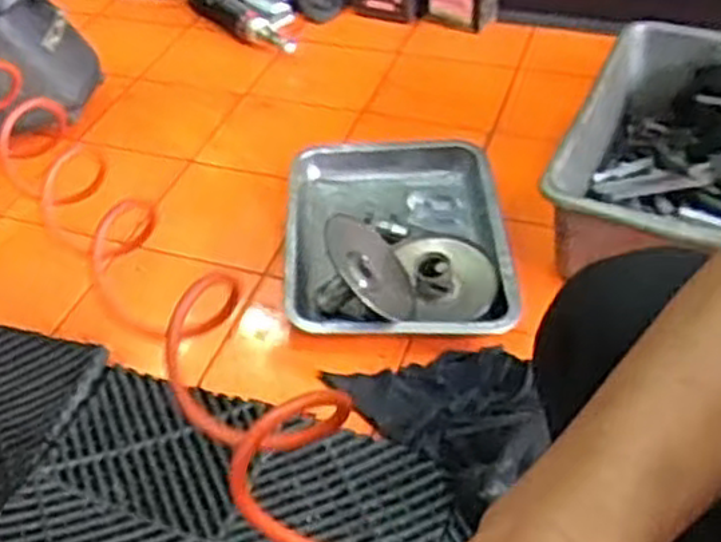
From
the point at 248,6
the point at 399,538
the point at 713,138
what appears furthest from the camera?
the point at 248,6

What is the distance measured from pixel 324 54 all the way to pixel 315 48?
0.068 feet

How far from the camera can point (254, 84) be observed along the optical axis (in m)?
1.46

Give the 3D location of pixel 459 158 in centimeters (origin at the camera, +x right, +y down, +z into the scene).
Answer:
(13.4, -15.4, 126.3)

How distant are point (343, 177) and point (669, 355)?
920 millimetres

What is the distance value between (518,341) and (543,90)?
0.57m

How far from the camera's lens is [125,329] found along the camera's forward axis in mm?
1143

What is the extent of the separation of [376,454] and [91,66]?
2.744ft

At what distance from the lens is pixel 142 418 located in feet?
3.17

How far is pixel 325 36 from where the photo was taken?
1610 mm

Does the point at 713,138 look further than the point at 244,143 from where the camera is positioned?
No

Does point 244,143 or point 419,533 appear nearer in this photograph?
point 419,533

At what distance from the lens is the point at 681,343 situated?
35.9 centimetres

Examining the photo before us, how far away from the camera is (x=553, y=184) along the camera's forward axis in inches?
39.93

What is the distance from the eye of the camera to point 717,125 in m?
1.24

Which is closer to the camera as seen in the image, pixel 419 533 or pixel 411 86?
pixel 419 533

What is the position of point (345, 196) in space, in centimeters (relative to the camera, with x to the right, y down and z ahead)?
(-2.1, -10.3, 124.8)

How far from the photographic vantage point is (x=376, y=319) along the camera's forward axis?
40.47 inches

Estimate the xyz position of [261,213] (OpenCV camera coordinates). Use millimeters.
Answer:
(-135, -78, 1230)

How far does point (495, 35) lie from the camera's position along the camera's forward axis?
1593 mm

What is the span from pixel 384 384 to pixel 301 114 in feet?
1.94

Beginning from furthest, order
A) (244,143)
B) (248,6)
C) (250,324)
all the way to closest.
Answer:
(248,6) > (244,143) > (250,324)

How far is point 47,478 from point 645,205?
79.9 cm
